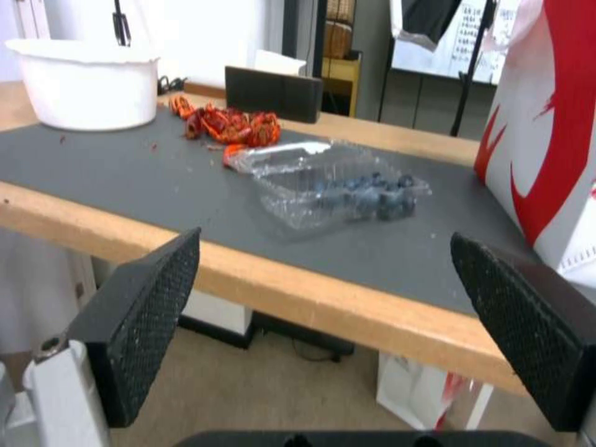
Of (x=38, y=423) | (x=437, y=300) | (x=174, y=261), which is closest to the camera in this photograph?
(x=38, y=423)

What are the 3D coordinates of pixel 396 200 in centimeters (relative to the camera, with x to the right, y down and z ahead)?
(11.4, -2.2, 35.3)

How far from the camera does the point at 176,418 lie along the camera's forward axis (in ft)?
3.25

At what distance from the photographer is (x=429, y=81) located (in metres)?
2.51

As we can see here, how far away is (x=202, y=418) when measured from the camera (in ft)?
3.27

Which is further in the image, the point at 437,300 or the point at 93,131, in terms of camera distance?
the point at 93,131

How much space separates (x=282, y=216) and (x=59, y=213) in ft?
0.73

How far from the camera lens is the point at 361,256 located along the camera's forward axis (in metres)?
0.29

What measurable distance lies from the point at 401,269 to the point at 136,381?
0.825 ft

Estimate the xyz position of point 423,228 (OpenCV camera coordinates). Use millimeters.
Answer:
(146, 4, 354)

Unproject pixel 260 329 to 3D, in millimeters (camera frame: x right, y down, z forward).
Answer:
(-166, 337, 1285)

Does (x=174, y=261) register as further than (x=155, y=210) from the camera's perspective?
No

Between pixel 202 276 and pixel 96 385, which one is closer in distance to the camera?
pixel 96 385

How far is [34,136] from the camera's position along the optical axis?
45.3 cm

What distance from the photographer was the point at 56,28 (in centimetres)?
94.6

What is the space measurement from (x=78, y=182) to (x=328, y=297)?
1.027ft

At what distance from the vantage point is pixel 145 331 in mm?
79

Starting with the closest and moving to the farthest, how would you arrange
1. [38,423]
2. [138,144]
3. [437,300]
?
[38,423] < [437,300] < [138,144]

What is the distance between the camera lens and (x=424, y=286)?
267 mm

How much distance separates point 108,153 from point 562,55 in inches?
22.29

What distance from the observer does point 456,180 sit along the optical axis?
50.2 centimetres

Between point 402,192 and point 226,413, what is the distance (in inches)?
35.94

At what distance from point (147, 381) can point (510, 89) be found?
50.1 cm
